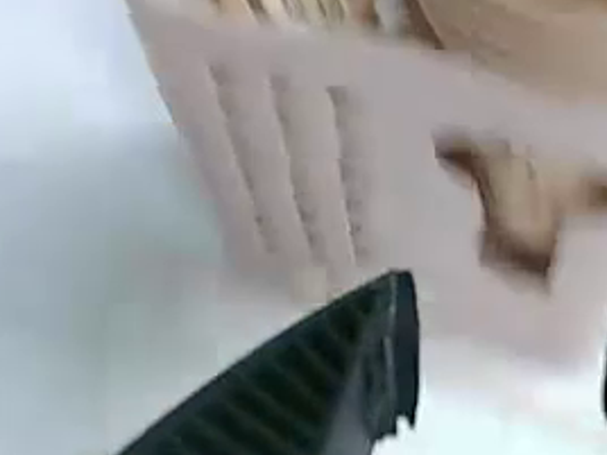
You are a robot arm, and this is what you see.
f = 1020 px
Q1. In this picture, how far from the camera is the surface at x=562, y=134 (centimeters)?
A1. 21 centimeters

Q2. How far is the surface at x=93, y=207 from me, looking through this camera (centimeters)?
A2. 38 centimeters

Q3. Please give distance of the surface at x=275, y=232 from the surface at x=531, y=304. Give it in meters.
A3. 0.08 meters

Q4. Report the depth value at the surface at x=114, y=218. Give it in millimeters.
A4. 376 millimeters

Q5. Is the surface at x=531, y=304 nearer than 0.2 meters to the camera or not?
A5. No

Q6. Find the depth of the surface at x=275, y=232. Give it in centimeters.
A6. 31 centimeters

